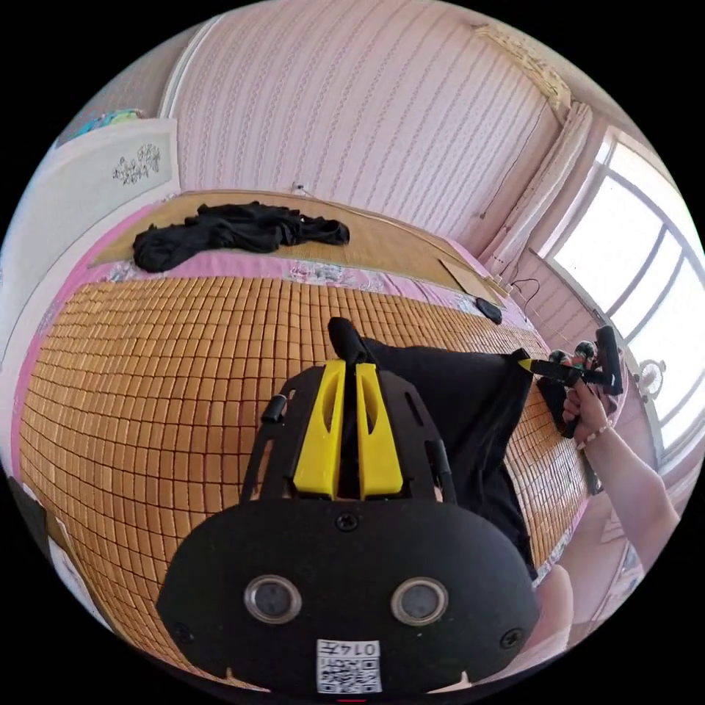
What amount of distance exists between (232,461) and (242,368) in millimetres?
141

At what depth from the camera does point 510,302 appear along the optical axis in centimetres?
98.4

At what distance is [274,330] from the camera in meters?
0.354

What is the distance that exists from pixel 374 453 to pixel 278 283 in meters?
0.459

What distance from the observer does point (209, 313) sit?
0.334m

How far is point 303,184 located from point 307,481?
4.818ft

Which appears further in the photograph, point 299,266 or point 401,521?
point 299,266

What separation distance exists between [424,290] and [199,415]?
2.253ft

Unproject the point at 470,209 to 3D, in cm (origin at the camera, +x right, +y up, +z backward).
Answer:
(90.3, 118.7, -122.2)

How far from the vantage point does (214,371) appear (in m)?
0.273

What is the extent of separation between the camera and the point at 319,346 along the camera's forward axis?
0.369m

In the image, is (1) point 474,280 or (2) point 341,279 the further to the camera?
(1) point 474,280

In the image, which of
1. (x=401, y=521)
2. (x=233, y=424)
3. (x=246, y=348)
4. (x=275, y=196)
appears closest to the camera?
(x=401, y=521)

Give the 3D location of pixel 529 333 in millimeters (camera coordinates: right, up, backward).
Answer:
(886, 134, -827)

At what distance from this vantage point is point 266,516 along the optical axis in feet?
0.146

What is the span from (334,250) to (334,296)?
26.4 centimetres

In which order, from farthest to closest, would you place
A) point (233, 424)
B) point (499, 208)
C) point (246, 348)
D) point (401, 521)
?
1. point (499, 208)
2. point (246, 348)
3. point (233, 424)
4. point (401, 521)

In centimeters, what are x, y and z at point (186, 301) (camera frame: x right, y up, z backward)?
(-34.6, 12.0, -32.7)

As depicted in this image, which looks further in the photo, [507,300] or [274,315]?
[507,300]

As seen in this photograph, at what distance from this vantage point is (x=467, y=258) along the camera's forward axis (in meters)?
1.204

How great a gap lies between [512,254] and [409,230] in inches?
39.47

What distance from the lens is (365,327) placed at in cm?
44.2

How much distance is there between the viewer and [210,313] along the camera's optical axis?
0.335 m
